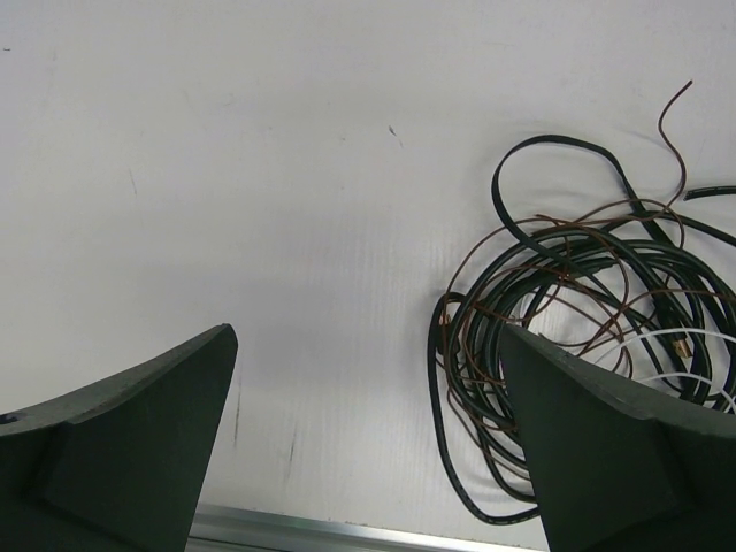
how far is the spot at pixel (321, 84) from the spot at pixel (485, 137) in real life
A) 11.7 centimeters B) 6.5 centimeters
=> A
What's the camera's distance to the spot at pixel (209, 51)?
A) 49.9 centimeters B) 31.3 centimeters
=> B
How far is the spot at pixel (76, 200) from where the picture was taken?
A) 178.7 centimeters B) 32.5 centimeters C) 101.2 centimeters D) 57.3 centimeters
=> B
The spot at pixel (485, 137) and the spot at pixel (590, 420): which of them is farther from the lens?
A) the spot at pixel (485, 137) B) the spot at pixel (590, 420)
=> A
